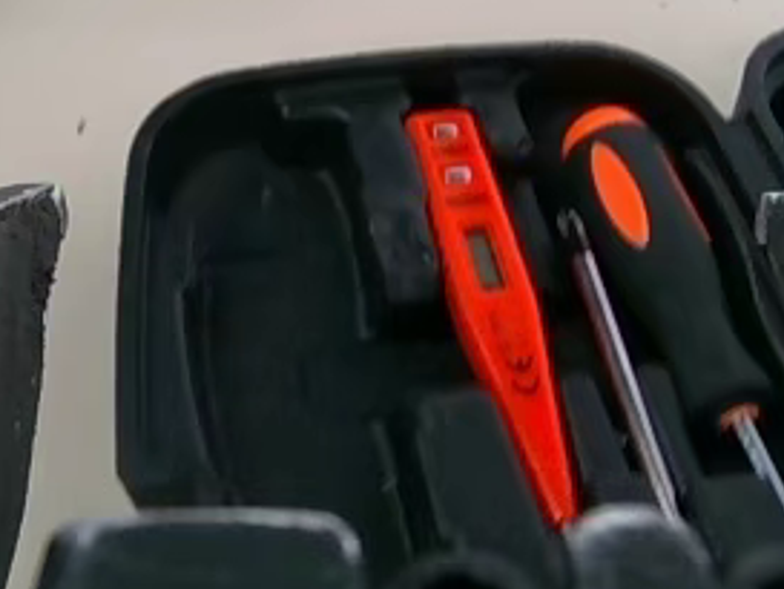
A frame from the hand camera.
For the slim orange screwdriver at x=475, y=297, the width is 18mm.
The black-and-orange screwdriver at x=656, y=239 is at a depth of 251mm.
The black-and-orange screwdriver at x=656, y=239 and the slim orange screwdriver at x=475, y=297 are 44mm apart.
